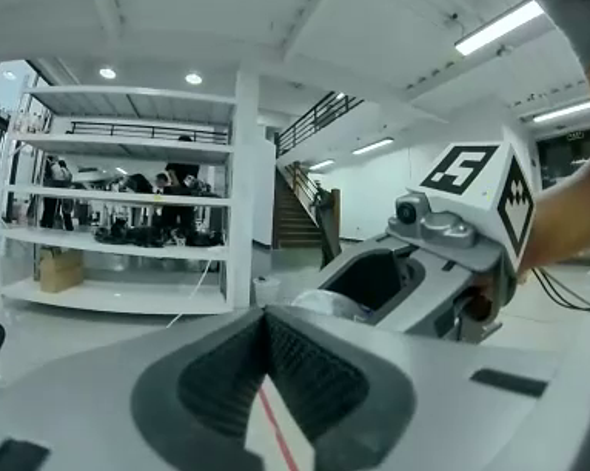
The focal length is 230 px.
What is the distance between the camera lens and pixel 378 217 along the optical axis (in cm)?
604.7

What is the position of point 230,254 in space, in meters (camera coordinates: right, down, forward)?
(-0.546, 0.174, 1.946)

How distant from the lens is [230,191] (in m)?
2.01

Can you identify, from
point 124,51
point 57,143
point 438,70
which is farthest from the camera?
point 438,70

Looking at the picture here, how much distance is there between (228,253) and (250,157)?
3.189 ft

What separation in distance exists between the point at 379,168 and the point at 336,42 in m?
4.02

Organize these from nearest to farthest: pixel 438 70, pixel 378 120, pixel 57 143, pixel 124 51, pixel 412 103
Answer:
pixel 57 143
pixel 124 51
pixel 438 70
pixel 412 103
pixel 378 120

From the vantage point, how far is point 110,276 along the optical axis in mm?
2071

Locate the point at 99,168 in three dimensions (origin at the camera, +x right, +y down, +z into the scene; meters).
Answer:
(-1.798, -0.555, 1.635)

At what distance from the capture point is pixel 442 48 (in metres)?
2.14

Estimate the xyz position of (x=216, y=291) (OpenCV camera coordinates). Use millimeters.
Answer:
(-785, 593, 2301)

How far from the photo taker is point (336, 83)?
2.83 metres

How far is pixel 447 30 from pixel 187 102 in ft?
9.82

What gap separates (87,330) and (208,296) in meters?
1.10

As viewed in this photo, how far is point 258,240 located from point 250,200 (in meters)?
3.24

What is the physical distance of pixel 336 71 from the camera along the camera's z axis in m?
2.77

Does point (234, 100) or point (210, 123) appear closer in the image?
point (234, 100)

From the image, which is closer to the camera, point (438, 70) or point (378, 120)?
point (438, 70)

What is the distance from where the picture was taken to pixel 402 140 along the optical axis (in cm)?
510.1

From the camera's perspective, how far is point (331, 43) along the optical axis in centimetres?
225.2

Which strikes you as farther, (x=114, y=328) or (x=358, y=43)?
(x=358, y=43)

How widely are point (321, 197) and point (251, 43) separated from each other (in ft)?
7.08

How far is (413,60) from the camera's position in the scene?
8.179ft
